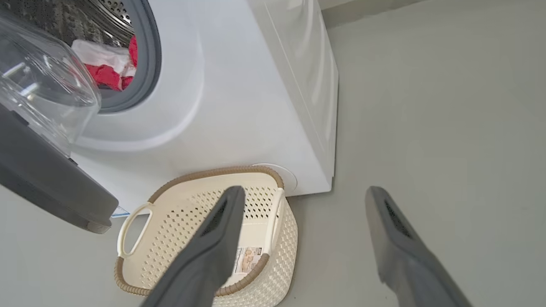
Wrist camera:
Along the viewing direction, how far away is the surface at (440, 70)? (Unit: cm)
Its depth is about 68.2 centimetres.
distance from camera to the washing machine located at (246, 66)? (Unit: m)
About 0.395 metres from the camera.
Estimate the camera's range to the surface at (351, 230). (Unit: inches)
Depth: 20.6 inches.
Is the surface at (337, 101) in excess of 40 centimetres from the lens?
Yep
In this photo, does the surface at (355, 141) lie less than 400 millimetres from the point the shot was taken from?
Nope
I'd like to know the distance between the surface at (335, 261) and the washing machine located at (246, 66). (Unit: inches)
My estimate is 13.3 inches.
